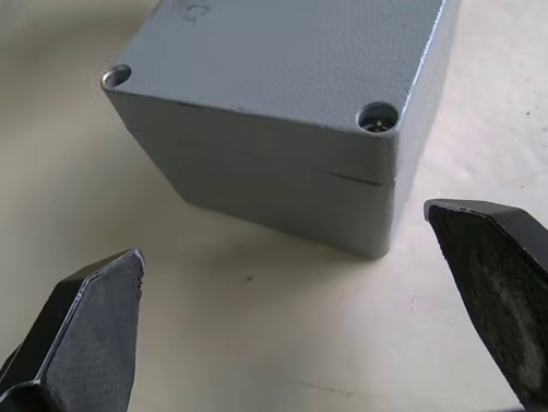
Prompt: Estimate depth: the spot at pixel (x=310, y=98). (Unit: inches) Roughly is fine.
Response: 4 inches.

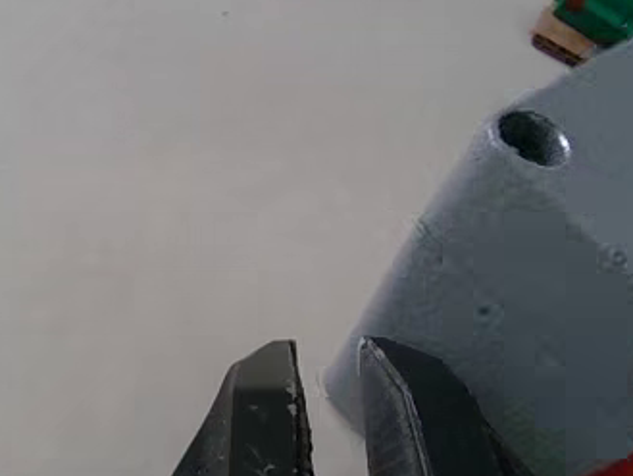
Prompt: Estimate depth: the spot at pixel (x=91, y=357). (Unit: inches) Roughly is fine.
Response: 4 inches.

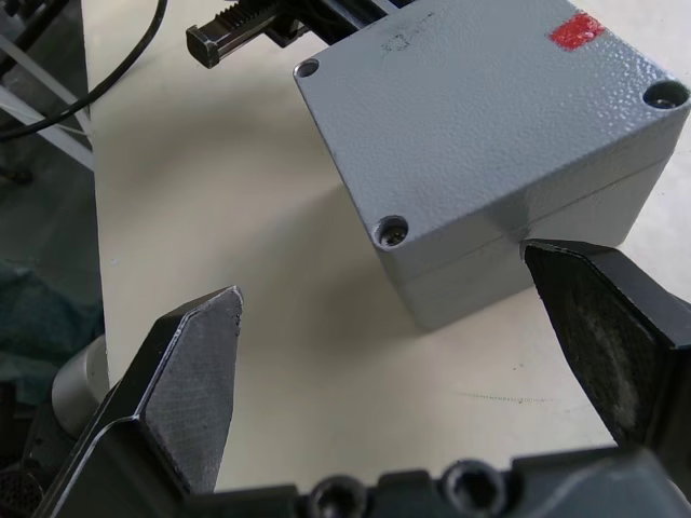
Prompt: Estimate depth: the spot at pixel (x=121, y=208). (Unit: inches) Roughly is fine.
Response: 9 inches.

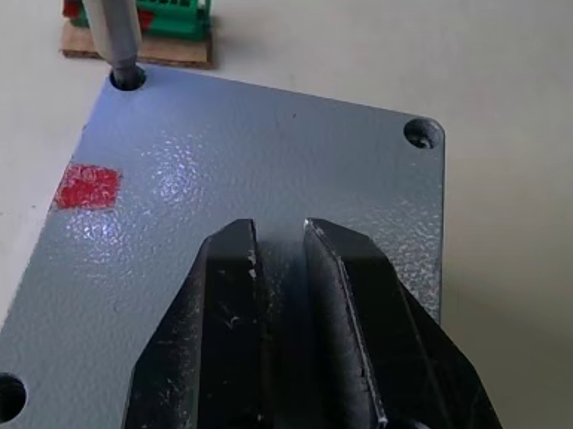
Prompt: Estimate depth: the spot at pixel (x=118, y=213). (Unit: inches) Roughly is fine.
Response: 4 inches.

